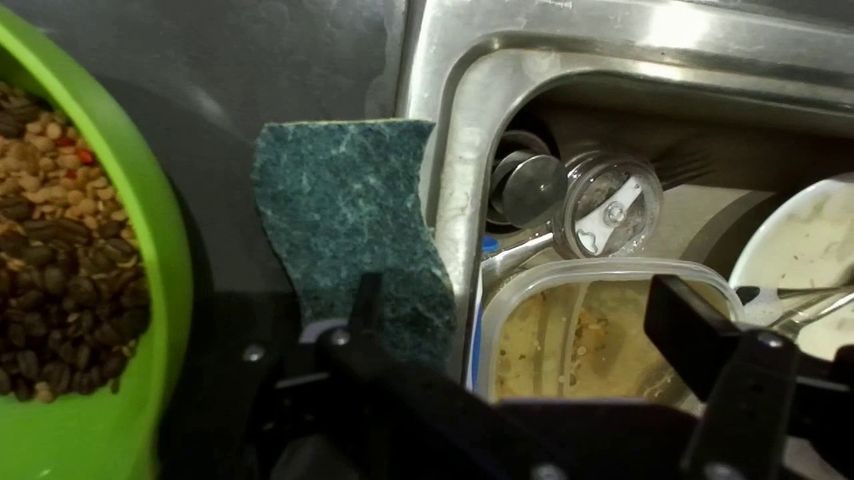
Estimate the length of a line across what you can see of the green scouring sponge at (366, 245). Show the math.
Physical span ≈ 6.2 cm
Opposite edges: (277, 256), (433, 238)
Apparent span = √((433 - 277)² + (256 - 238)²) = 157 px
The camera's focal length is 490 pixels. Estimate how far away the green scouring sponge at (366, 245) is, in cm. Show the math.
Depth = focal length × physical span / apparent span = 490 × 6.2 / 157 = 19.4 cm
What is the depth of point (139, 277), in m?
0.18
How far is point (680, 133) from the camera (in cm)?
35.6
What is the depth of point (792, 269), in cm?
40.6
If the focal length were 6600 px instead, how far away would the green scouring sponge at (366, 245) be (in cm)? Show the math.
Depth = focal length × physical span / apparent span = 6600 × 6.2 / 157 = 260.6 cm
